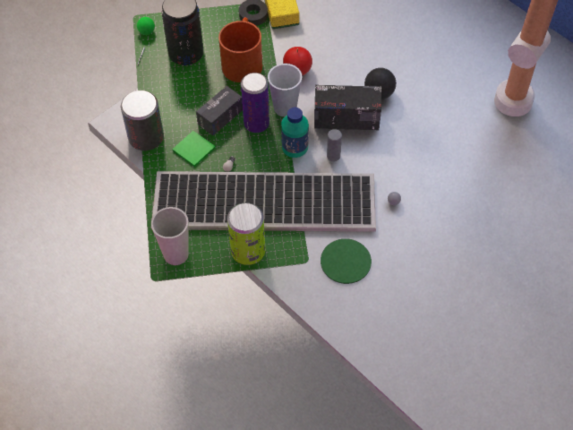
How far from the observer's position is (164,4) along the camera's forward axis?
206.3 centimetres

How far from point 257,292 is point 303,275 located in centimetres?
78.2

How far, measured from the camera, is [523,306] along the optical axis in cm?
184.6

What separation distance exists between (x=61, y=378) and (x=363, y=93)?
43.21 inches

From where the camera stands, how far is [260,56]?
2117mm

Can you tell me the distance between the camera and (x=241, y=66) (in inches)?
82.52

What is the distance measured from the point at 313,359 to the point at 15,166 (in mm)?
1045

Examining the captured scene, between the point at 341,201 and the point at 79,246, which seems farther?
the point at 79,246

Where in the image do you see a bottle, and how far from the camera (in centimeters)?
[295, 133], 196.7 centimeters

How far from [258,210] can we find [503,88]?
2.039 ft

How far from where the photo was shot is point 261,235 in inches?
72.24

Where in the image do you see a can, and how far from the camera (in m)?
(246,233), 1.798 m

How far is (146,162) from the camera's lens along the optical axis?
2.029 m

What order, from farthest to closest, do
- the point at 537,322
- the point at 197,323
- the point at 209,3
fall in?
the point at 209,3 > the point at 197,323 > the point at 537,322

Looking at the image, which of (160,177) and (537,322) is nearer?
(537,322)

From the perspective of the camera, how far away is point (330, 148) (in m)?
1.990

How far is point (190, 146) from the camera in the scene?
204.2 centimetres

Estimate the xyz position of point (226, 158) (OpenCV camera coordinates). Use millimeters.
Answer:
(-121, -116, 2033)

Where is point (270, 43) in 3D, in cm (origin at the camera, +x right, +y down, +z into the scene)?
(-3.4, -37.7, 219.9)
